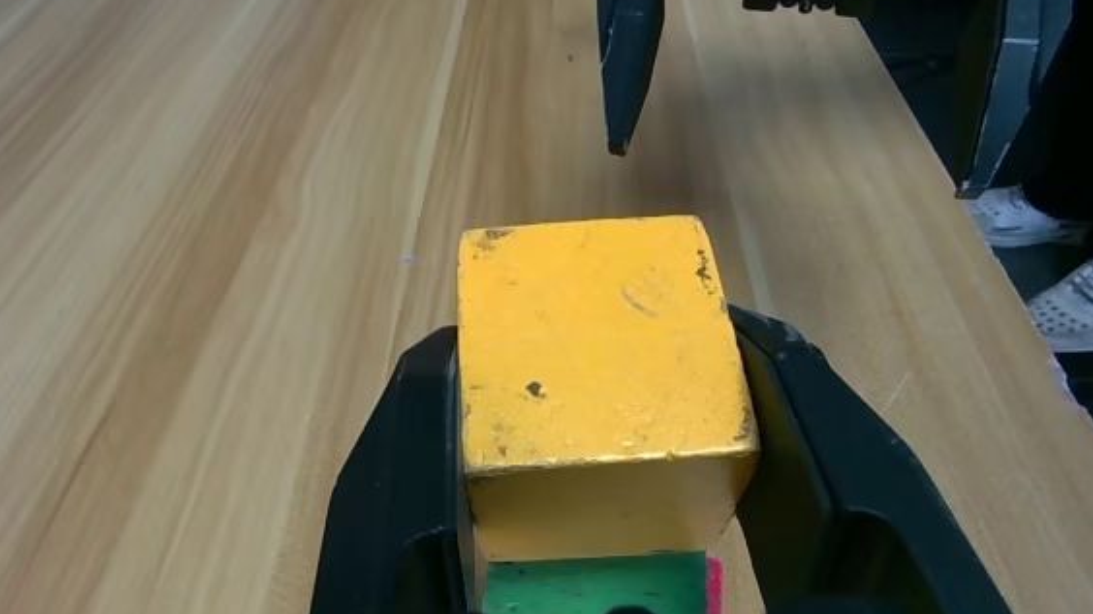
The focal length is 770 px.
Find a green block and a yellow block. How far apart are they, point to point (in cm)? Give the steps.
Green block: pixel (572, 591), depth ≈ 13.0 cm
Yellow block: pixel (611, 444), depth ≈ 10.2 cm
Difference in the image plane ≈ 3.0 cm
Depth difference = 13.0 - 10.2 = 2.8 cm
Straight-line distance = √(difference in the image plane² + depth difference²) = √(3.0² + 2.8²) = 4.1 cm
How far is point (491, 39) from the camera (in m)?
0.439
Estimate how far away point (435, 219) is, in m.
0.335
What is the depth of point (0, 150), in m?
0.426
